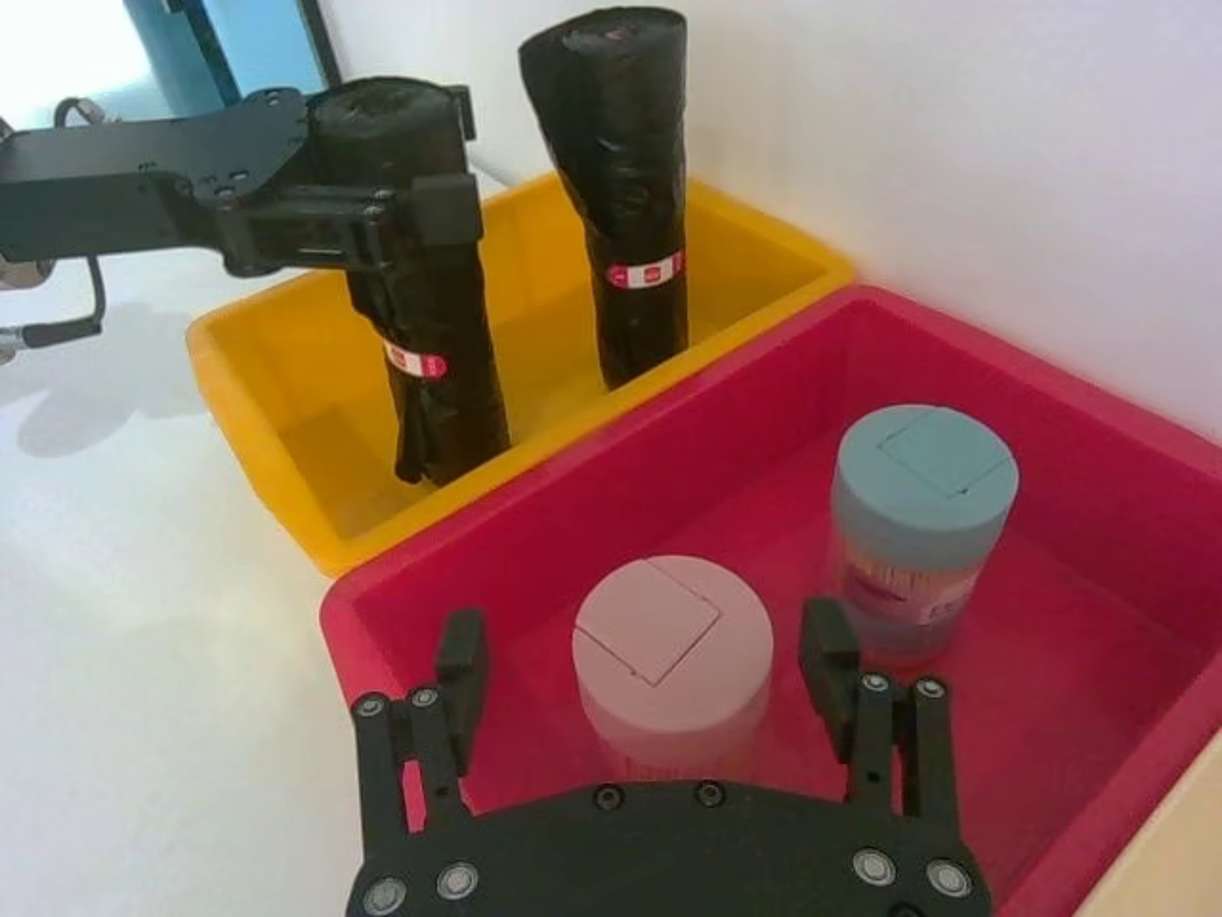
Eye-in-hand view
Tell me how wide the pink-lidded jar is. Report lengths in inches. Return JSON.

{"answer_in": 1.9}

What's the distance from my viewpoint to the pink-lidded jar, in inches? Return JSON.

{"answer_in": 7.3}

